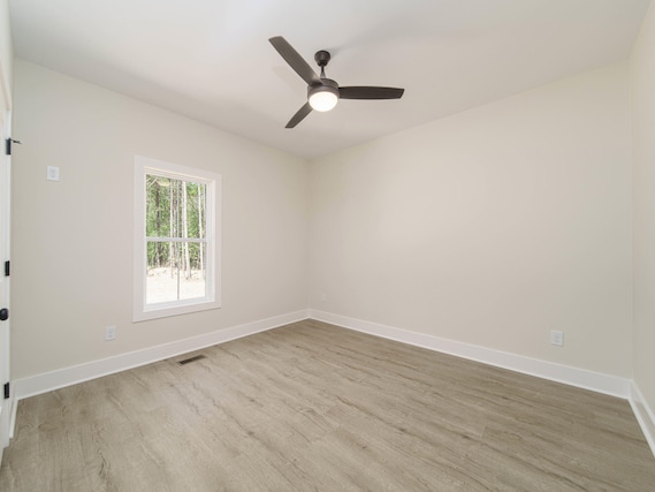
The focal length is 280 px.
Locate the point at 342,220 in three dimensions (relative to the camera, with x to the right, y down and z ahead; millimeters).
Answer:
(214, -388, 4299)

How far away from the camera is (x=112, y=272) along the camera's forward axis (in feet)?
8.45

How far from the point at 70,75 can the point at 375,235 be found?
11.7ft

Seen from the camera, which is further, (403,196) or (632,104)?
(403,196)

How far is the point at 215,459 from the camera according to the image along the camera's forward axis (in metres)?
1.56

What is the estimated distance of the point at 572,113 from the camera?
259 centimetres

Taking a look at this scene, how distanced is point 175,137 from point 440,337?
12.4 feet

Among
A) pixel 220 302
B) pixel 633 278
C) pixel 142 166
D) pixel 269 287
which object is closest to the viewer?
pixel 633 278

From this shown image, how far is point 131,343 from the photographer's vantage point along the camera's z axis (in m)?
2.69

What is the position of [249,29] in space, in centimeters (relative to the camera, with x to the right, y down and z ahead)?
(-55, -150, 191)

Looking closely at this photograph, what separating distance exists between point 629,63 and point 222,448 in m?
4.10

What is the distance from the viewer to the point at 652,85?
1.90 m

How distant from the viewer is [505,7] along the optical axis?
1824mm

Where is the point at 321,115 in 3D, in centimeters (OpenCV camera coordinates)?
(-8, -147, 316)

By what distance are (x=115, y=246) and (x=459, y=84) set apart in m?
3.58

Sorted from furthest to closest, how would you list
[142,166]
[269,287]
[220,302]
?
[269,287], [220,302], [142,166]

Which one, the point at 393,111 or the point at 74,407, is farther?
the point at 393,111

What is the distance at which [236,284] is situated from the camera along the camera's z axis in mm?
3677

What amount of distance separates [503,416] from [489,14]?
2731mm

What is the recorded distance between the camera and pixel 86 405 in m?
2.01

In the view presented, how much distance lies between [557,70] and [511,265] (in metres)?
1.74

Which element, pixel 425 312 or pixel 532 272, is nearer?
pixel 532 272

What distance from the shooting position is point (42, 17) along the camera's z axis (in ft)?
5.75
